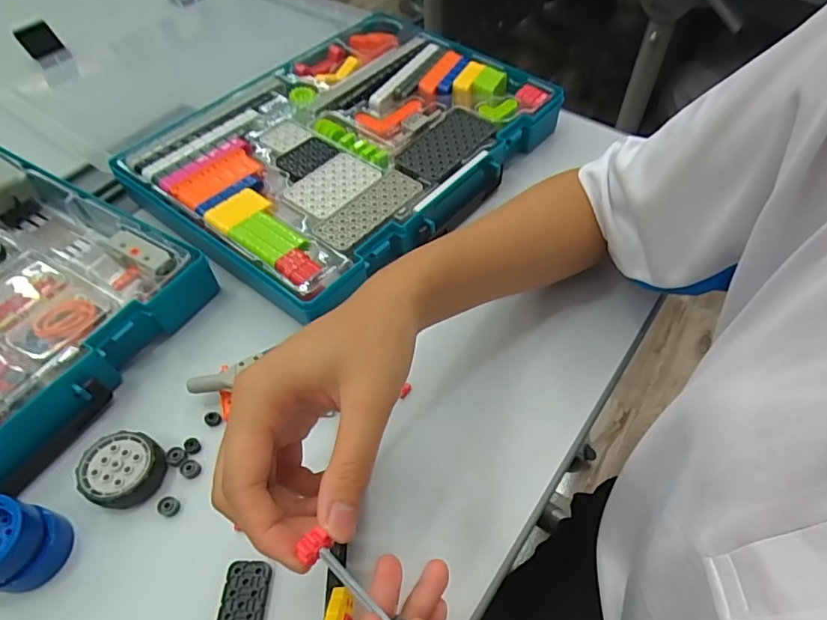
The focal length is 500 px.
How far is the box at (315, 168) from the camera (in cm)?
48.8
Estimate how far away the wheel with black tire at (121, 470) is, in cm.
33.3
